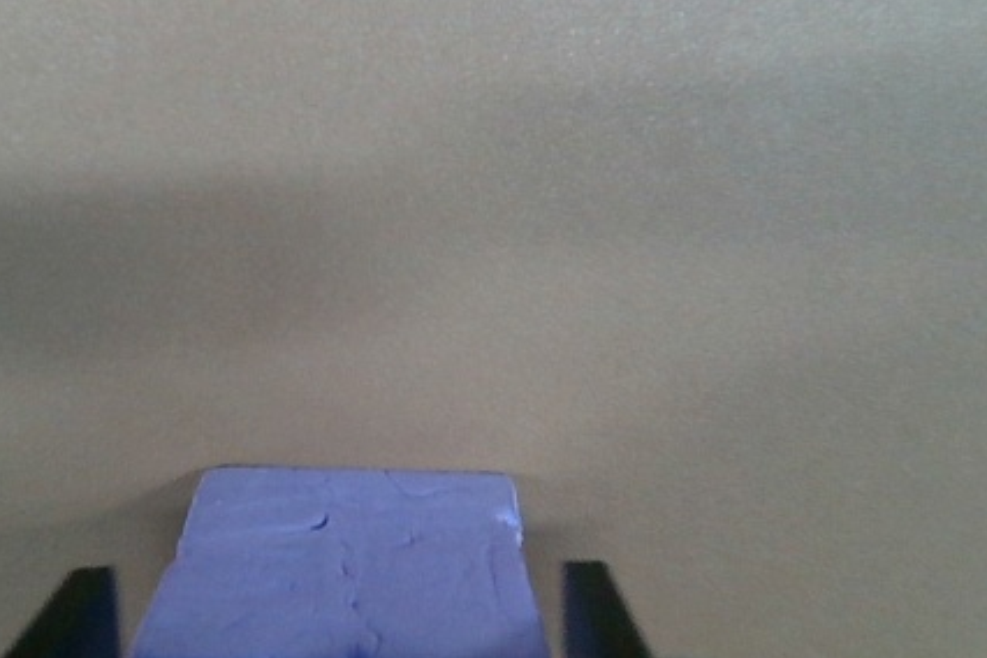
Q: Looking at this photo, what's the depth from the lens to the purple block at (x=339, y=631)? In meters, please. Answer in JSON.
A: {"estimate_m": 0.127}
